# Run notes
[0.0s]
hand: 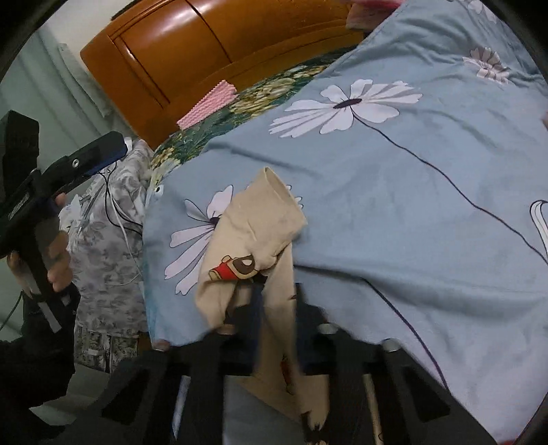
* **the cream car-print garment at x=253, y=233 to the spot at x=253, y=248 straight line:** 1.4 centimeters.
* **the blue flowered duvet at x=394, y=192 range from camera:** 15.2 centimeters.
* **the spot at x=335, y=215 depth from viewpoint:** 16.4 centimeters.
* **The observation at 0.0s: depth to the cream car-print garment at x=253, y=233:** 15.8 centimeters.
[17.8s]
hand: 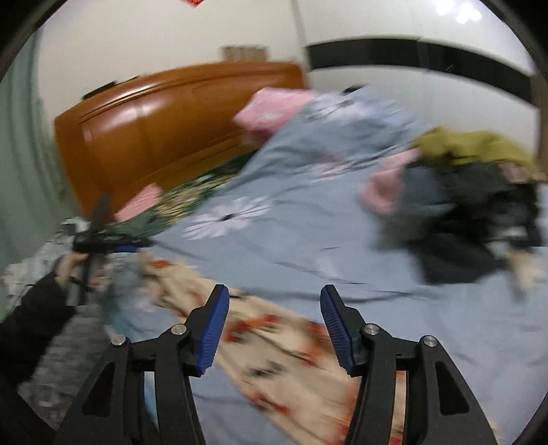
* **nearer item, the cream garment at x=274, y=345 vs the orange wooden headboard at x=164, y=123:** The cream garment.
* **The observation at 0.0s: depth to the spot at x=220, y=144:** 31.6 centimeters.
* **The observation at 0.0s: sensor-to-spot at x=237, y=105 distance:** 52.9 centimeters.
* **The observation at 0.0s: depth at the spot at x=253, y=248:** 15.0 centimeters.
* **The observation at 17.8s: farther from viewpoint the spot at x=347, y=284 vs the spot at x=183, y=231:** The spot at x=183, y=231.
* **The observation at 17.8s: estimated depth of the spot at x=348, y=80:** 135.4 centimeters.
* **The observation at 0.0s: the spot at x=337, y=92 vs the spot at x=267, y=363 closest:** The spot at x=267, y=363.
